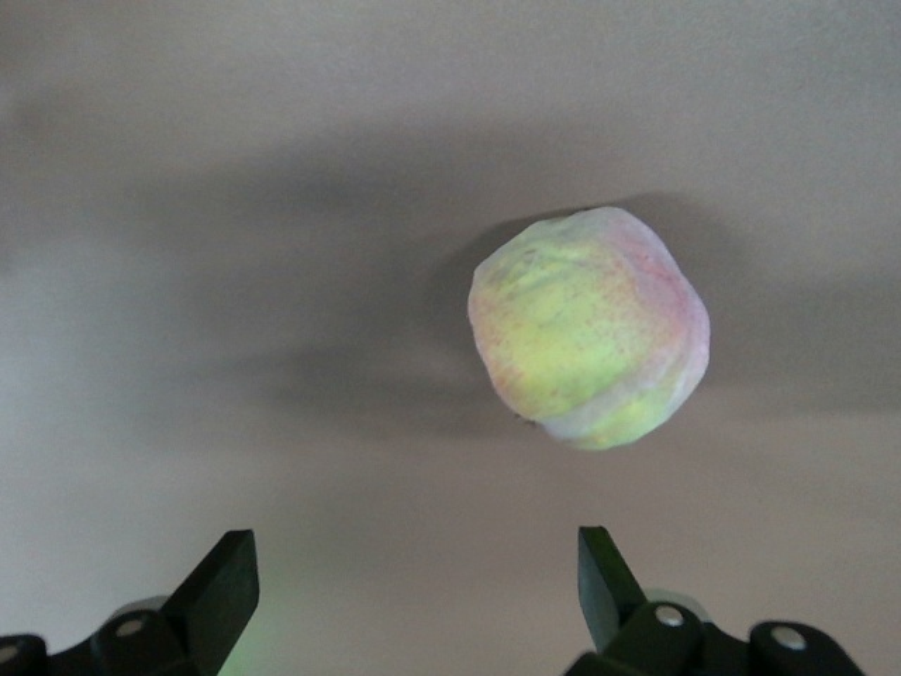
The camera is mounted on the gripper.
**Question:** Report the horizontal and vertical correction that brings the gripper in line with the peach at (591, 328). Answer in m. Format: JSON Count right and up as positive.
**Answer:** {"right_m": 0.049, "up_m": 0.064}

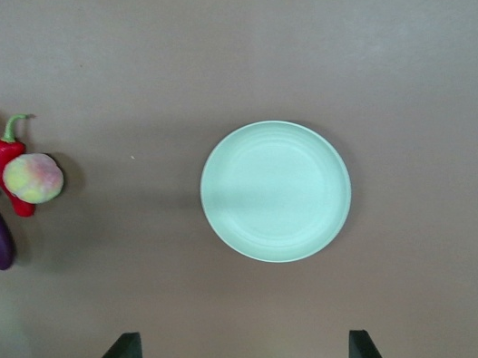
**Question:** Report the horizontal and vertical correction that brings the gripper in line with the green plate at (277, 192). Answer in m. Format: JSON Use signs: + is right and up.
**Answer:** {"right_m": 0.027, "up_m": 0.040}

